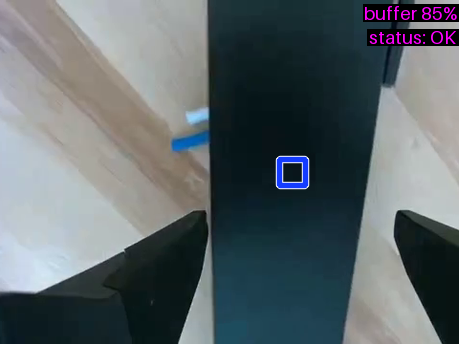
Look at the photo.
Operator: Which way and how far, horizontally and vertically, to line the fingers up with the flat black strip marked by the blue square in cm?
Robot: 0.4cm to the left, then 0.8cm up
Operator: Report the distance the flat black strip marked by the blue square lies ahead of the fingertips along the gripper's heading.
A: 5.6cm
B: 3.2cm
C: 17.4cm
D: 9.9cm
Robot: B: 3.2cm
